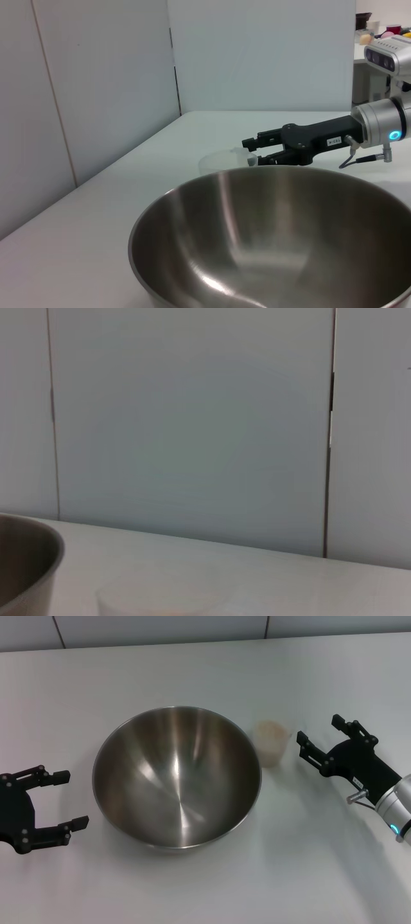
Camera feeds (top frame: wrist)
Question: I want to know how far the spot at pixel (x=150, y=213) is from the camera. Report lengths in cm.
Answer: 35.1 cm

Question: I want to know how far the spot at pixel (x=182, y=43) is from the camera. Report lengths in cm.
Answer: 90.1 cm

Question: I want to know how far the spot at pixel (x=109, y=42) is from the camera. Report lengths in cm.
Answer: 69.7 cm

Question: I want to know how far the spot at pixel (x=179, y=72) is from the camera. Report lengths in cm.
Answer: 93.2 cm

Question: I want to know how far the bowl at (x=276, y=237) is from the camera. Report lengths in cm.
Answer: 40.6 cm

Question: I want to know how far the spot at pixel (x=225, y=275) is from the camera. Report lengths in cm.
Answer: 38.1 cm

